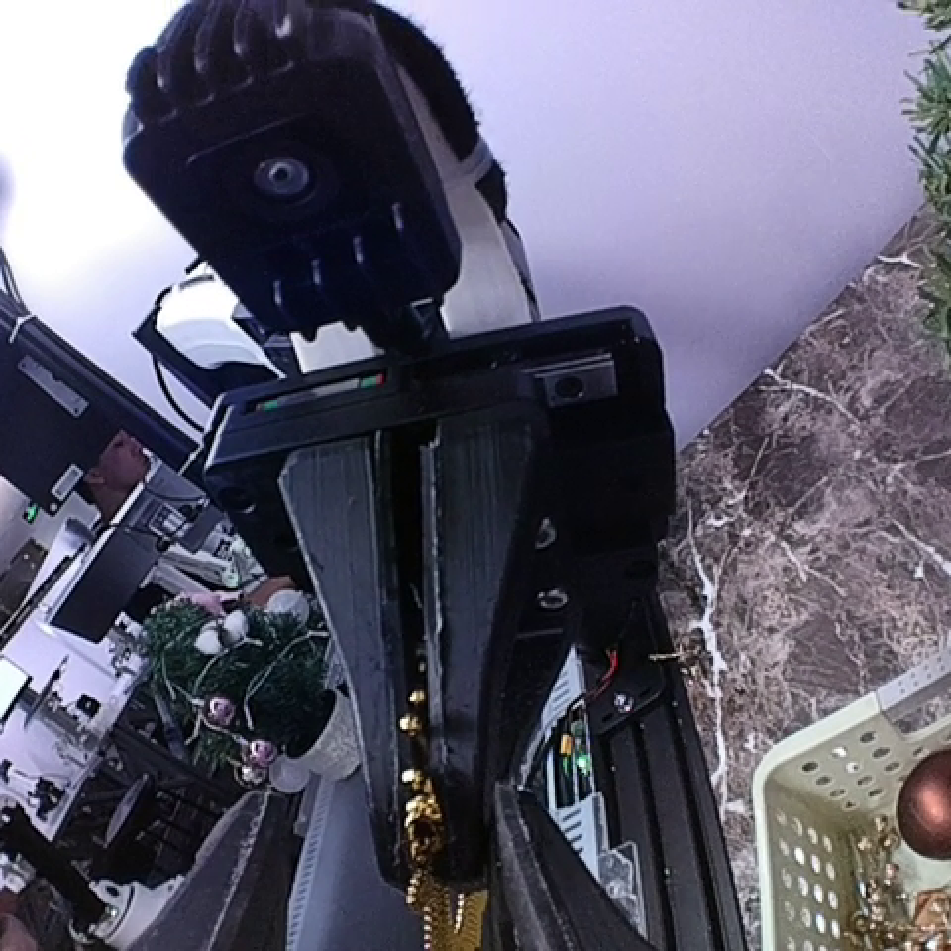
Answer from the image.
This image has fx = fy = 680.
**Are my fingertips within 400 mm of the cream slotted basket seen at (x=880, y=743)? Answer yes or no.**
yes

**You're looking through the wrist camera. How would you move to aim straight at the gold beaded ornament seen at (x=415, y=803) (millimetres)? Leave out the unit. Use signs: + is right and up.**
+4, +4

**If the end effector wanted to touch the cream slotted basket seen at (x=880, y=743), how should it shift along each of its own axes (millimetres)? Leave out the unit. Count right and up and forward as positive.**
+207, -108, +87

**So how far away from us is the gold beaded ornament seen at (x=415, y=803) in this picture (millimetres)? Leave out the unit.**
93

